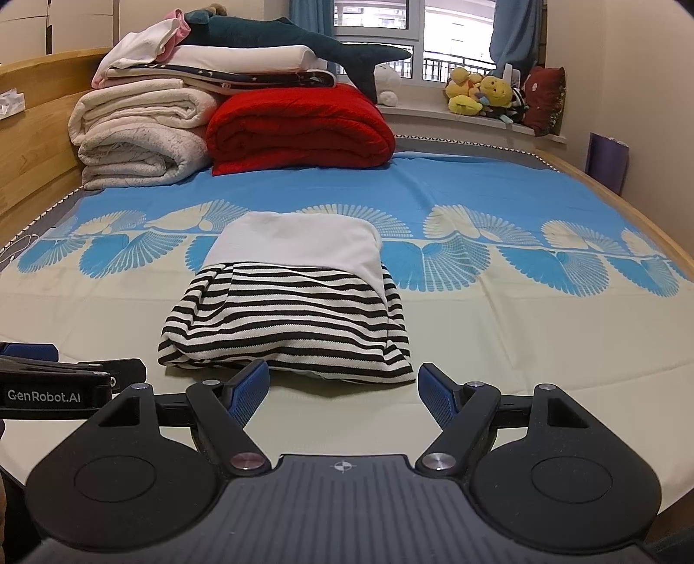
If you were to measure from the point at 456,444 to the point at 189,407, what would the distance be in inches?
2.69

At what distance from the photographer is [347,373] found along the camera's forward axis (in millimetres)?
313

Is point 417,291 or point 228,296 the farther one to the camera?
point 417,291

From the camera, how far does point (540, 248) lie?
57.7 cm

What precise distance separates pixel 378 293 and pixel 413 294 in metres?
0.10

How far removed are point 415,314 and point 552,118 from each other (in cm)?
147.4

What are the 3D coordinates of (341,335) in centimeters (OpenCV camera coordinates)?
(-0.3, 4.4, 32.0)

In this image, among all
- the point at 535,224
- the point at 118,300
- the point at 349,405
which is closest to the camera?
the point at 349,405

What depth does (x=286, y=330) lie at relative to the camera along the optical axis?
304 mm

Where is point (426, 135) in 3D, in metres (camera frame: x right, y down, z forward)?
(0.370, -0.702, 1.314)

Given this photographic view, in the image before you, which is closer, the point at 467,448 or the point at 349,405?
the point at 467,448

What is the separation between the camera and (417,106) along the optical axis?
4.390 ft

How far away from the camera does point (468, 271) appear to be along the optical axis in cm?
50.3

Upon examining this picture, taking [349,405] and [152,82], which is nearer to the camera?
[349,405]

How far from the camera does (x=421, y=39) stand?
1.68m

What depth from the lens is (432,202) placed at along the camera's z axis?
0.72 metres

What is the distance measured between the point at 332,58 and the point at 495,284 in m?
0.94

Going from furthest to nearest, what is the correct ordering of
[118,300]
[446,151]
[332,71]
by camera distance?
1. [446,151]
2. [332,71]
3. [118,300]

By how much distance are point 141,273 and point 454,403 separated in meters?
0.57

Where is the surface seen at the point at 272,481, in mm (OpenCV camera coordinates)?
(-13, 35, 51)

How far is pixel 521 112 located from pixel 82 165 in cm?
201.3

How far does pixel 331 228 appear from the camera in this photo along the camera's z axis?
0.45 m

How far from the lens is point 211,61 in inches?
31.48
